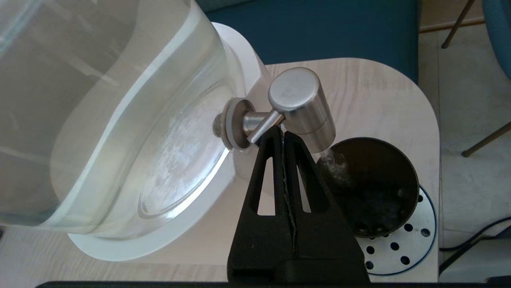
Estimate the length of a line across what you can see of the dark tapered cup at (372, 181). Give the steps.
Physical size ~ 7.3 cm
Endpoints: (348, 139), (399, 227)
Apparent size = sqrt((399 - 348)**2 + (227 - 139)**2) = 102 px
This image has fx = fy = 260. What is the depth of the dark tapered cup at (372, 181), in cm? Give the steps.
Distance = focal length * physical size / apparent size = 260 * 7.3 / 102 = 18.6 cm
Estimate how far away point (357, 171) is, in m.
0.20
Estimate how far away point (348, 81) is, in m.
0.43
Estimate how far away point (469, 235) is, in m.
0.82
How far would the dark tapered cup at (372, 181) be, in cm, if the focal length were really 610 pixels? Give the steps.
Distance = focal length * physical size / apparent size = 610 * 7.3 / 102 = 43.7 cm
